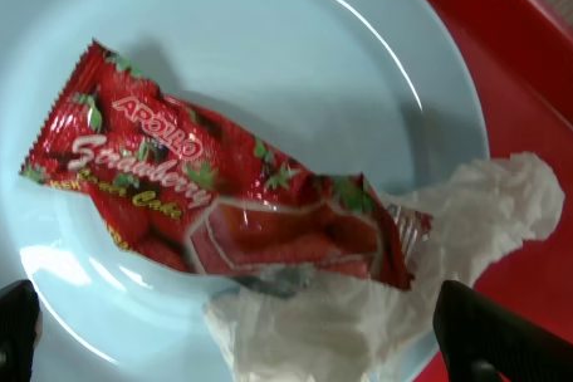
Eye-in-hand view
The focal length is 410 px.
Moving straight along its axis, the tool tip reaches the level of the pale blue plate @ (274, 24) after 77 millimetres.
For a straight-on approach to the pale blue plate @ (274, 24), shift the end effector 12 millimetres to the right and 51 millimetres up.
